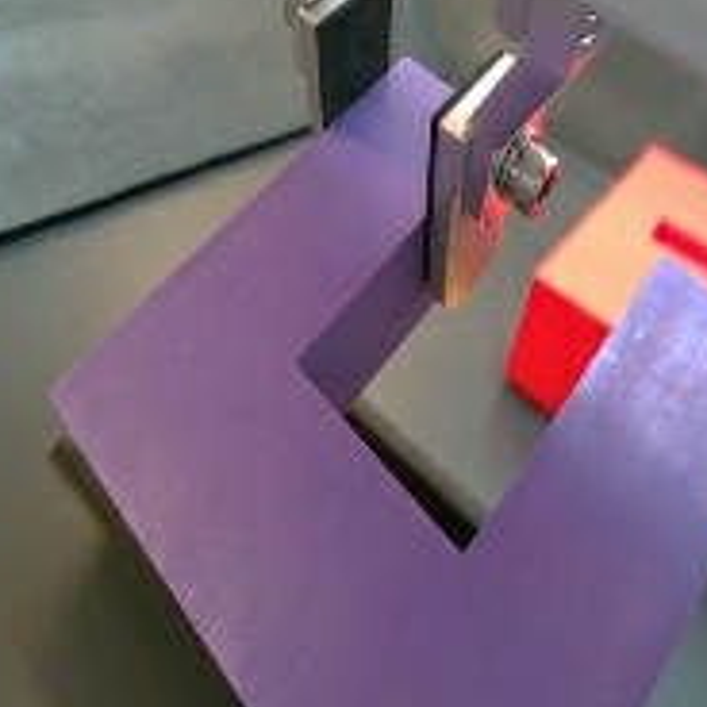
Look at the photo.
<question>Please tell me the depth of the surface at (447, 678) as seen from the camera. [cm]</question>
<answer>8.3</answer>
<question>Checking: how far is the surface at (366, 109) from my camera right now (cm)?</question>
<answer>13.4</answer>
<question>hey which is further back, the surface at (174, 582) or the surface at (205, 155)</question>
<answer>surface at (205, 155)</answer>
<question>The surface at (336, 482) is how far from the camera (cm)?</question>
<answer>9.7</answer>
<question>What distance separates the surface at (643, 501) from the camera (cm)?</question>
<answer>9.3</answer>
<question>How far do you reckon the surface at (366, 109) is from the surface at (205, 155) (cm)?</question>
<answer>29.3</answer>
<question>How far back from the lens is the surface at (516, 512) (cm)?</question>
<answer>9.3</answer>
